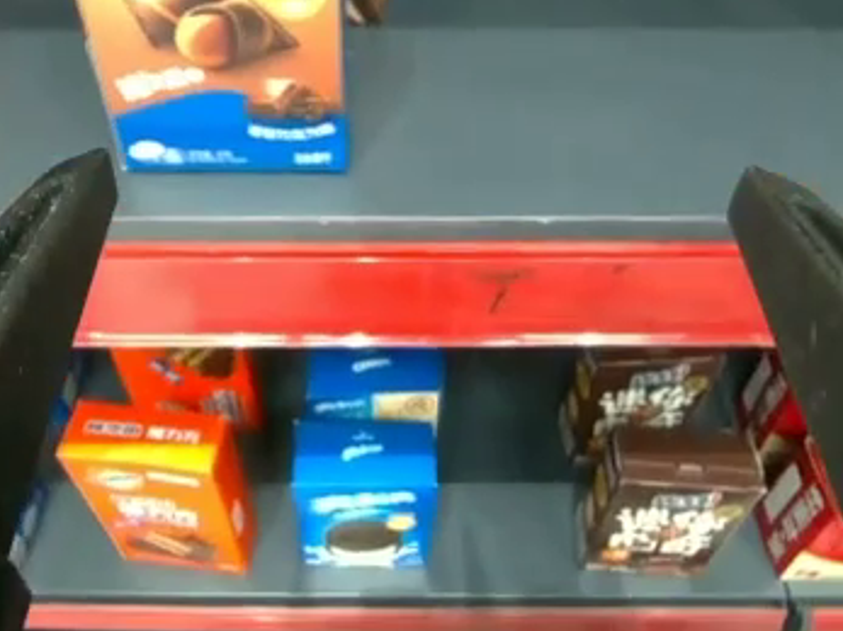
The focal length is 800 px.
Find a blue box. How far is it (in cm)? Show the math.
Position in the image: (363, 486)
Endpoints: (295, 493), (436, 493)
Size in pixels = 436 − 295 = 141 px
Physical size ≈ 9.7 cm
Distance from the camera = focal length × physical size ÷ size in pixels = 800 × 9.7 ÷ 141 = 55.0 cm
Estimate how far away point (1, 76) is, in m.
0.36
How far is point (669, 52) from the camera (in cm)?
36.6
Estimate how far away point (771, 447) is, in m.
0.62
